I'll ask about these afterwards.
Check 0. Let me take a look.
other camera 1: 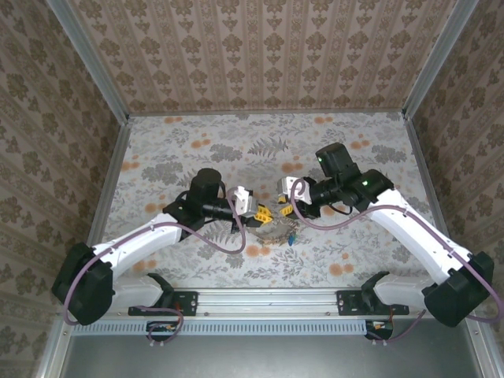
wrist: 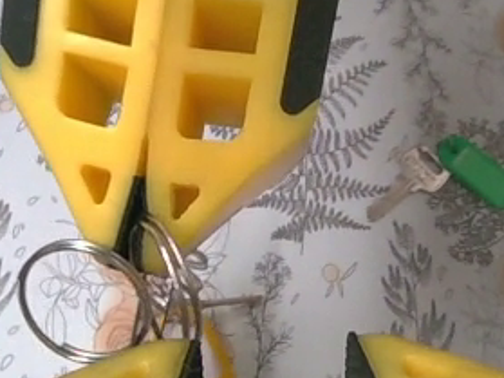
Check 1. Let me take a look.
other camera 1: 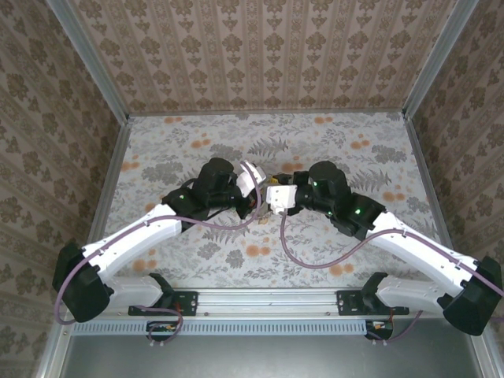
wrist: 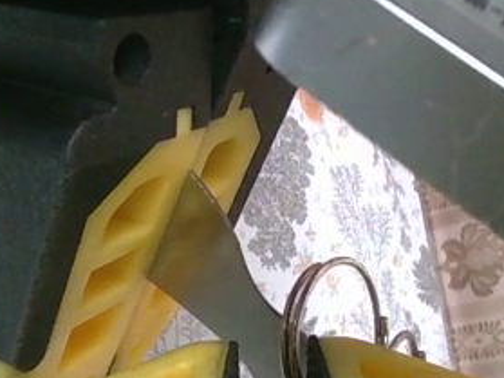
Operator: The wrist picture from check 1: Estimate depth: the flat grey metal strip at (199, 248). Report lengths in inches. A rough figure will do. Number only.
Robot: 4
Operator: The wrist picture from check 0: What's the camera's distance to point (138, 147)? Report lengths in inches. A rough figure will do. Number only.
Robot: 4
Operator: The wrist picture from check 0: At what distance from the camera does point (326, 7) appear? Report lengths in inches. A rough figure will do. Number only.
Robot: 4
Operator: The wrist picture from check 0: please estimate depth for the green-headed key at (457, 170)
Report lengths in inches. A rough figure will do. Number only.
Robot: 14
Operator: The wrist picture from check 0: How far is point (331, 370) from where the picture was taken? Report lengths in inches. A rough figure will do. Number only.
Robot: 13
